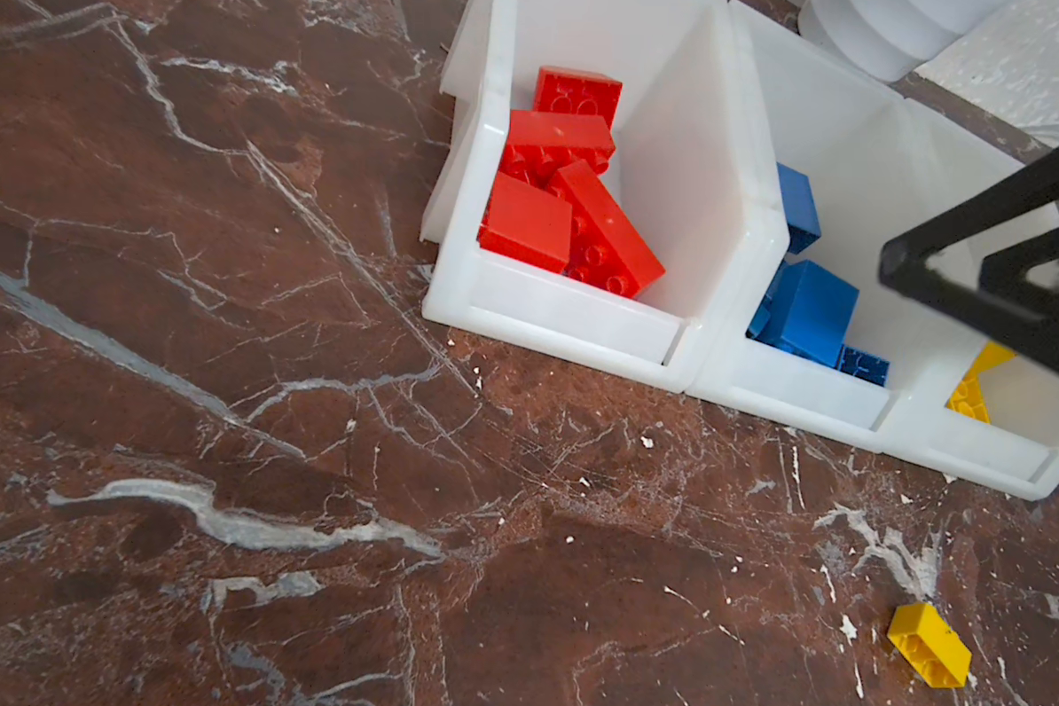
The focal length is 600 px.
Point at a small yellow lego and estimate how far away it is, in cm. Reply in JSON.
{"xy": [922, 633], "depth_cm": 27.9}
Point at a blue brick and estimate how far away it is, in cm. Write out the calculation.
Pixel: (810, 294)
Edges: (794, 353), (824, 270)
Size in pixels = √((824 - 794)² + (353 - 270)²) = 88 px
Actual size ≈ 4.1 cm
Depth = focal length · actual size / size in pixels = 600 · 4.1 / 88 = 28.0 cm
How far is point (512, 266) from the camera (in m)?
0.23
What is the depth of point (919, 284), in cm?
21.6
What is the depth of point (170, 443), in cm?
20.3
